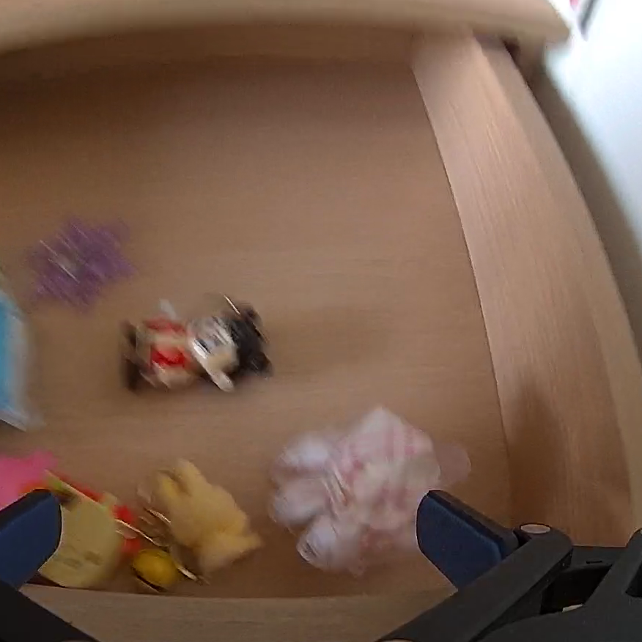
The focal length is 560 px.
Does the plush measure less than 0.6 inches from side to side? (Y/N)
N.

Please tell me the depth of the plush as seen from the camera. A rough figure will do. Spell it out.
Nine inches.

